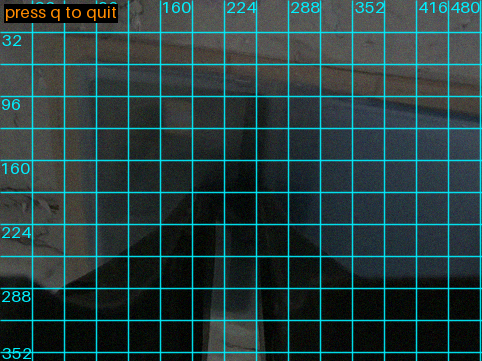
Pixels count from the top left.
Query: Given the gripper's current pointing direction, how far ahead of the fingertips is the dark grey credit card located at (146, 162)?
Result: Approximately 1.2 cm.
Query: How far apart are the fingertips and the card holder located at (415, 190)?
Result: Close to 5.5 cm.
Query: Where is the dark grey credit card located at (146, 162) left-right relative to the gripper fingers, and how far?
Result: Should be 2.9 cm to the left.
